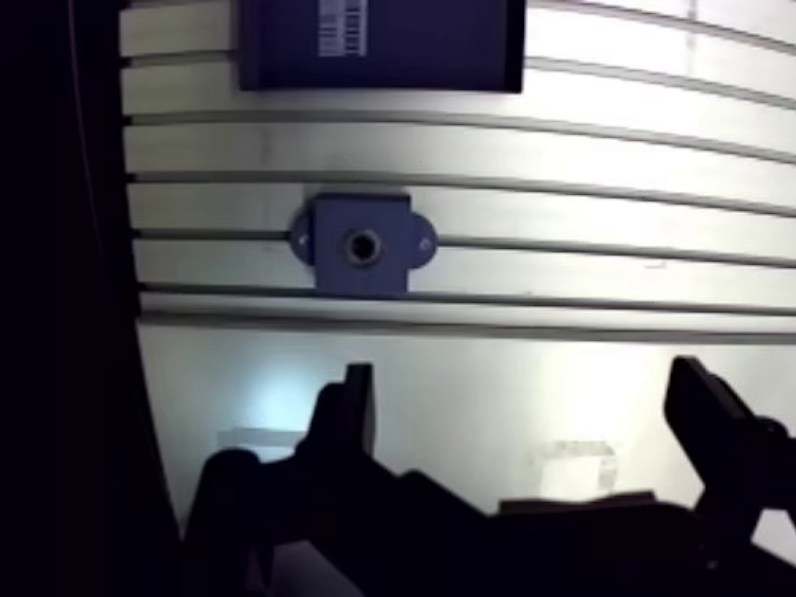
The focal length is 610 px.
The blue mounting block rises 2.1 cm from the table.
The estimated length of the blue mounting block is 11.7 cm.
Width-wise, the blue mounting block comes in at 8.2 cm.
